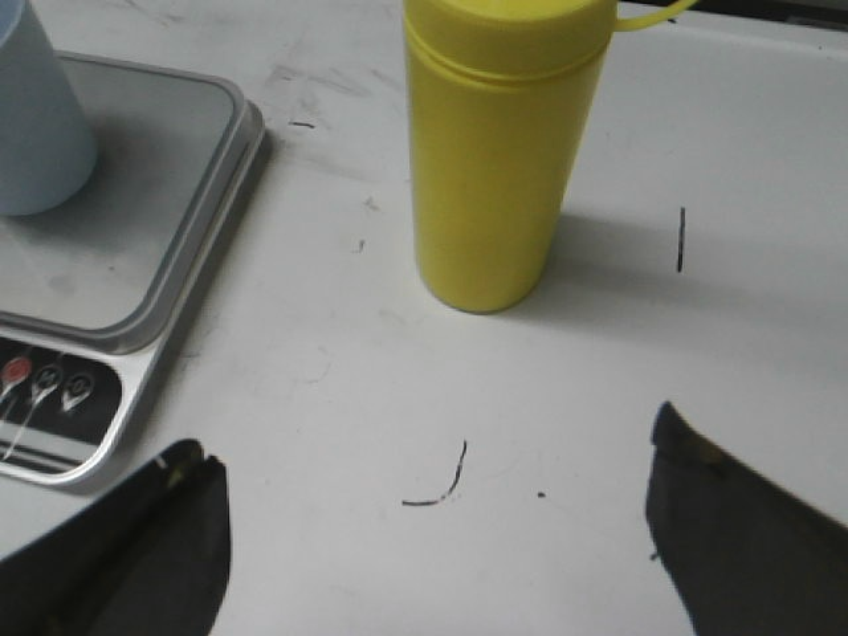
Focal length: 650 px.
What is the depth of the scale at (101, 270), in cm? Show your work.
Real size ≈ 20.0 cm
Opposite edges: (26, 478), (174, 72)
Size in pixels = √((174 − 26)² + (478 − 72)²) = 432 px
Depth = focal length × real size ÷ size in pixels = 650 × 20.0 ÷ 432 = 30.1 cm
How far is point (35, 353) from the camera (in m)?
0.28
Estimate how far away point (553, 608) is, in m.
0.25
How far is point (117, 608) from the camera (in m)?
0.08
